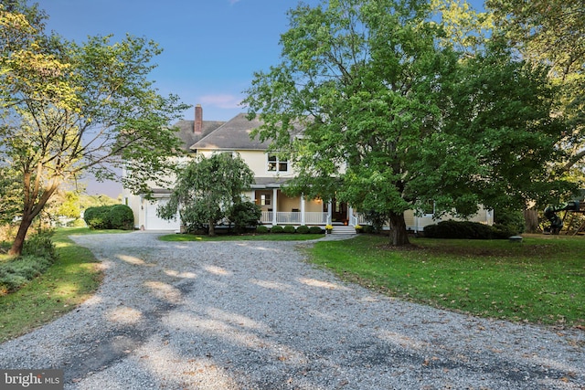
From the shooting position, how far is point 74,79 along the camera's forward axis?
410 inches

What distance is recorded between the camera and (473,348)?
468 centimetres

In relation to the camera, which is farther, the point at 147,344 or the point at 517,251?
the point at 517,251

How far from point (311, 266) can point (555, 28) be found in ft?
36.6

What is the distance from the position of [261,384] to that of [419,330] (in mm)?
2957

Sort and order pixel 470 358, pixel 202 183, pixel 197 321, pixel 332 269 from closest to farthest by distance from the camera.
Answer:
1. pixel 470 358
2. pixel 197 321
3. pixel 332 269
4. pixel 202 183

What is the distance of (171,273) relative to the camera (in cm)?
982

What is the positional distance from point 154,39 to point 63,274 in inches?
333

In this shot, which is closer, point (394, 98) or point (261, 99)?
point (394, 98)

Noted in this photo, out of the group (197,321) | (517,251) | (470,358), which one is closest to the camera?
(470,358)

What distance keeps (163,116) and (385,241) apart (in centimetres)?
1220

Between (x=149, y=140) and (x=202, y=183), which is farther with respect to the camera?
(x=202, y=183)

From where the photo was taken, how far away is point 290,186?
1548cm

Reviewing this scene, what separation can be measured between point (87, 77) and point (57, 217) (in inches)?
410

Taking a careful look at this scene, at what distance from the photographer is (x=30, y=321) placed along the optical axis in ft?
19.6

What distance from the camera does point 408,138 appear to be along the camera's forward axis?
1101 cm

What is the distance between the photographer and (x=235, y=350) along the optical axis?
4.62 meters

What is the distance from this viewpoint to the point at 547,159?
12188 mm

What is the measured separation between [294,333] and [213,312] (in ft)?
6.30

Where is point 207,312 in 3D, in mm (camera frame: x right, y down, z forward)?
(-1630, 2273, 6391)

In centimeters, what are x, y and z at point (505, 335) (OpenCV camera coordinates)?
(334, 220, 518)

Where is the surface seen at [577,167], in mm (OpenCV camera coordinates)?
(19286, -1857, 22453)

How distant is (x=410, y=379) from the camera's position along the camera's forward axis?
150 inches
